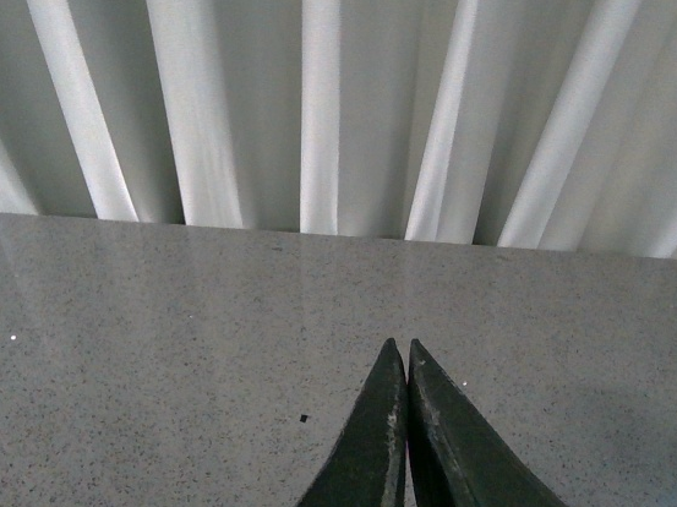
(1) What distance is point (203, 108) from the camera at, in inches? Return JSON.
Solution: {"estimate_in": 21}
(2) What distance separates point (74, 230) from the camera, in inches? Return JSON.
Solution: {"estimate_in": 25}
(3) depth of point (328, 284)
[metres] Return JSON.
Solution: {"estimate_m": 0.55}
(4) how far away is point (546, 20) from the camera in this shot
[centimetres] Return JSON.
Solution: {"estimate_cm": 49}
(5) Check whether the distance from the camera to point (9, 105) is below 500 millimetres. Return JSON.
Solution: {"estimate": false}
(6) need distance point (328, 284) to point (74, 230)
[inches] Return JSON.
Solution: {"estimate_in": 14}
